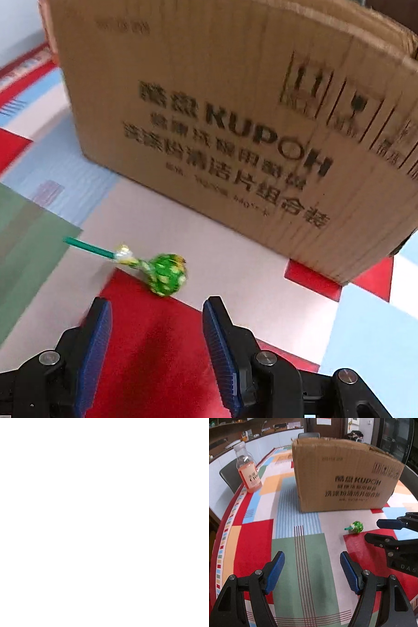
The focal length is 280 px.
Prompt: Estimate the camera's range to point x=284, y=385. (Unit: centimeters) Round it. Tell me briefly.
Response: Maybe 7 centimeters.

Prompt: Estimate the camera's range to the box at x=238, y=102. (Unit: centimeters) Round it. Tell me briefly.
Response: Maybe 12 centimeters.

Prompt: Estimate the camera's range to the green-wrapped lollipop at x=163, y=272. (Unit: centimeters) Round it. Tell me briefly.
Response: Maybe 16 centimeters.

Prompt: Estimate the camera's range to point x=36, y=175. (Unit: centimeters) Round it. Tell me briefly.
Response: Maybe 21 centimeters.

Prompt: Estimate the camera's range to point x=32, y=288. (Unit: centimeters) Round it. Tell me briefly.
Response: Maybe 16 centimeters.

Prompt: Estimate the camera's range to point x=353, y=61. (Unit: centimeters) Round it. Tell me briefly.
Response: Maybe 8 centimeters.

